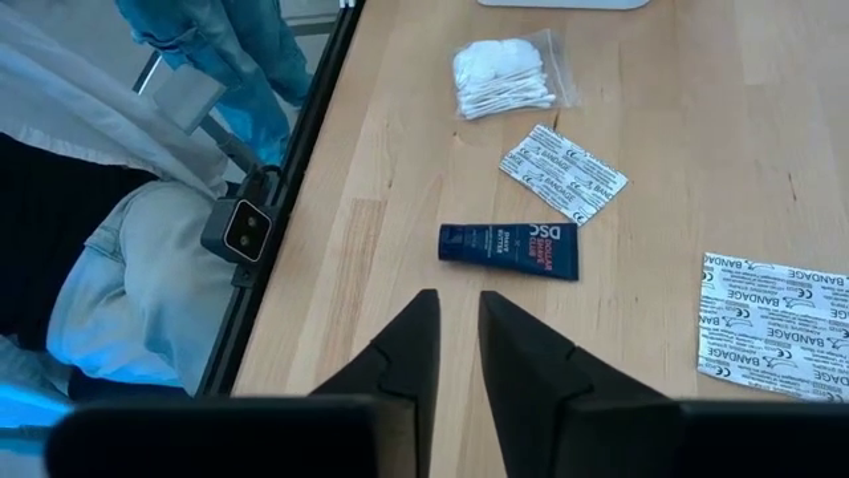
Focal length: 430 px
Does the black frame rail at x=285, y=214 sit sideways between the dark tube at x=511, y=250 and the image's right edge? no
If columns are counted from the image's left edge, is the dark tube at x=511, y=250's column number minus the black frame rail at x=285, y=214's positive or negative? positive
